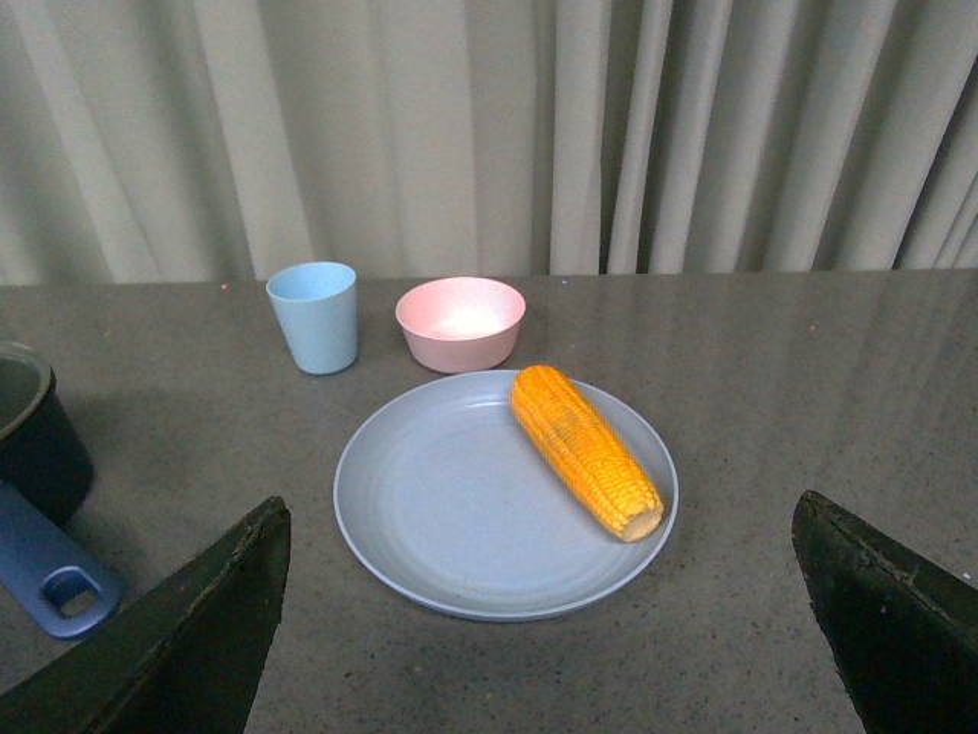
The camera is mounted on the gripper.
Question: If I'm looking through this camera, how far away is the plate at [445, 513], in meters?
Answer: 0.406 meters

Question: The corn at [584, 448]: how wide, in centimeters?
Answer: 4.7 centimeters

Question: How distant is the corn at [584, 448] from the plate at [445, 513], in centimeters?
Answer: 10.2 centimeters

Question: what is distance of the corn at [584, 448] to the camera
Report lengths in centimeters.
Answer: 39.7 centimeters

